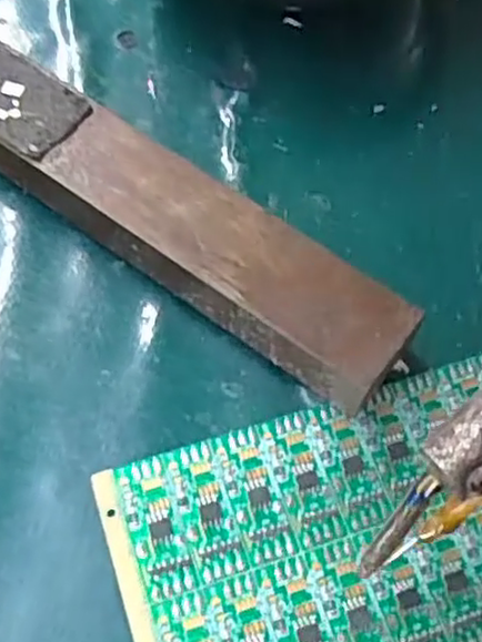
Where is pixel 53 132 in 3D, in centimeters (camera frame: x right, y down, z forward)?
(-5.0, -5.0, 20.4)

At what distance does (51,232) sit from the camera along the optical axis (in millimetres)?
210

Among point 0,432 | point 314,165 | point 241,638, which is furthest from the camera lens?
point 314,165

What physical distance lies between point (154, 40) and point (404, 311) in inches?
5.16

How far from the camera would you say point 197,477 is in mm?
176

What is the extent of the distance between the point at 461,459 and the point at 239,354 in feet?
0.255

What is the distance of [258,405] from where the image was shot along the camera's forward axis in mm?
187

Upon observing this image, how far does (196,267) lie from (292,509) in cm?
6.3

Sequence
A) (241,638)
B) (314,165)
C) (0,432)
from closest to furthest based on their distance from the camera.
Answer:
(241,638), (0,432), (314,165)

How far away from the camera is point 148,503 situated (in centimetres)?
17.2

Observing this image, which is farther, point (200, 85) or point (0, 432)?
point (200, 85)

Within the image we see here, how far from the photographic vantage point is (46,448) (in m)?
0.179

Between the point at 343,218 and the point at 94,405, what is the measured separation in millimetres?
89

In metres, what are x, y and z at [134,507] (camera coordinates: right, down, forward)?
(-0.025, 0.044, 0.171)

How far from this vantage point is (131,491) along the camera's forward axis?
0.173 metres

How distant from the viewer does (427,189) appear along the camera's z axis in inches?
8.82

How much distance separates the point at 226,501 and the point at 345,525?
2.9cm

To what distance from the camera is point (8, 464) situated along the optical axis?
17.7 cm

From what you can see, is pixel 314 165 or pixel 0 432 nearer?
pixel 0 432

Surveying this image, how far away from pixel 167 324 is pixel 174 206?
0.100ft

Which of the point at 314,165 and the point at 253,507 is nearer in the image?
the point at 253,507

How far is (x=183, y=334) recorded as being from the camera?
196 mm

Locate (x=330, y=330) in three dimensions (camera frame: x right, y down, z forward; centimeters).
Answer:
(2.1, 0.3, 17.8)
